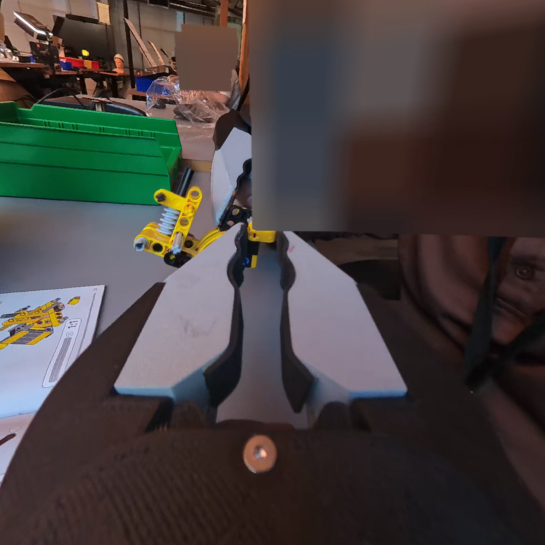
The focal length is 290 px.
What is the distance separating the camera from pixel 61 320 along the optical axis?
0.724ft

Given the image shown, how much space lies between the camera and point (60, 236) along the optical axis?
0.33m

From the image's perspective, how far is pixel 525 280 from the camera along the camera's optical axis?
0.694ft

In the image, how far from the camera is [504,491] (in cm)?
5.3

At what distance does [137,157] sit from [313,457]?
427 millimetres

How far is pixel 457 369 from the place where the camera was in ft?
0.88

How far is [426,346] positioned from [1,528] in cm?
9.0

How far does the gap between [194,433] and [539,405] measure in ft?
0.84

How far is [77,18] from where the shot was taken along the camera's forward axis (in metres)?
4.03

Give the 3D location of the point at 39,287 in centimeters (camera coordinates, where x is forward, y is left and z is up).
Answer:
(25.1, 21.0, -1.2)

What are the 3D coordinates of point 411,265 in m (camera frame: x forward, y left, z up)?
(0.342, -0.162, 0.010)

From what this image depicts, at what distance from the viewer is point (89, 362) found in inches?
2.74

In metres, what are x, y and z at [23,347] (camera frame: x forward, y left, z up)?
(0.197, 0.174, -0.051)

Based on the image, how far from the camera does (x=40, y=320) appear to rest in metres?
0.22

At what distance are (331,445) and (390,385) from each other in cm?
2.2

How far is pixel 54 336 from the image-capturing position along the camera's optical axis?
0.21m
